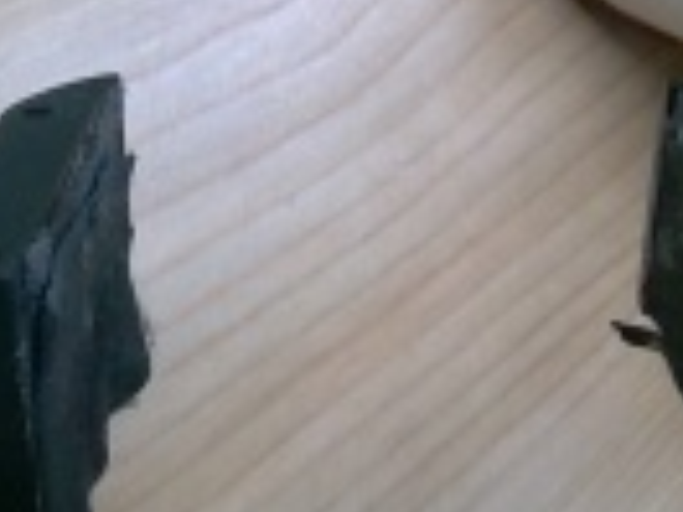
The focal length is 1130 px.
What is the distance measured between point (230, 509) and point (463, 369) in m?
0.042

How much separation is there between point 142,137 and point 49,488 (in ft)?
0.282

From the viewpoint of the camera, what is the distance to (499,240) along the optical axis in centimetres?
17.9

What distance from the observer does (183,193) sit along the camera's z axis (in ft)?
0.521

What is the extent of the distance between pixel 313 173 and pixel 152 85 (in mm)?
27

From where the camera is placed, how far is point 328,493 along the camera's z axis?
0.157 m

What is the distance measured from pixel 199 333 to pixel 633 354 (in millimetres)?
72

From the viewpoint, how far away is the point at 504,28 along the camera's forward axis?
19.0 centimetres

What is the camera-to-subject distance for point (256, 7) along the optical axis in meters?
0.171

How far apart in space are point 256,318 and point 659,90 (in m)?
0.089

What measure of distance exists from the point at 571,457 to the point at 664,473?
1.7 cm

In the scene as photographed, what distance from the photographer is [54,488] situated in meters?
0.080

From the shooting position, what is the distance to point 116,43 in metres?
0.160

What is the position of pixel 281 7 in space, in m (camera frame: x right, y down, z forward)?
(-0.009, -0.039, 0.173)

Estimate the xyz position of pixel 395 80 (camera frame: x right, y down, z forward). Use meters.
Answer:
(0.008, -0.028, 0.178)

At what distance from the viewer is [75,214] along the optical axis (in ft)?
0.285

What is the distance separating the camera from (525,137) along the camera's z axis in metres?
0.186

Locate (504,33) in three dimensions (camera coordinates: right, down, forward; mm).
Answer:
(27, -38, 190)
